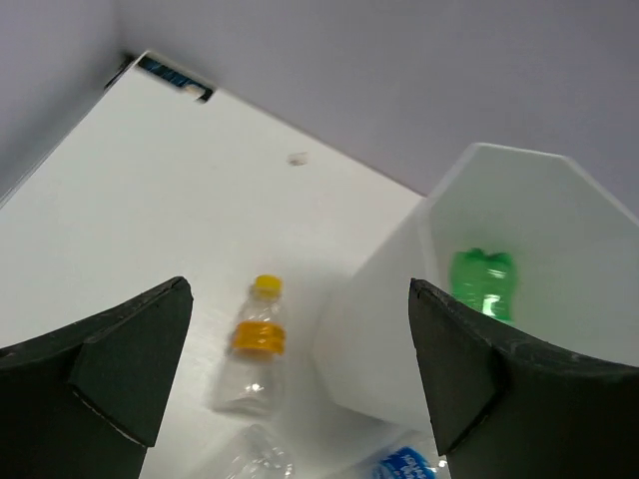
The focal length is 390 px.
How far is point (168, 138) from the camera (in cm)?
52.1
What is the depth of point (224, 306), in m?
0.458
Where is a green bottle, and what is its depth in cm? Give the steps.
Position in the image: (482, 278)
Endpoints: (451, 280), (514, 287)
Apparent size = sqrt((514 - 451)**2 + (287 - 280)**2) = 63 px
Real size ~ 5.7 cm
Distance from the camera = focal length * real size / apparent size = 390 * 5.7 / 63 = 35.3 cm
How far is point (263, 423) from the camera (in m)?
0.422
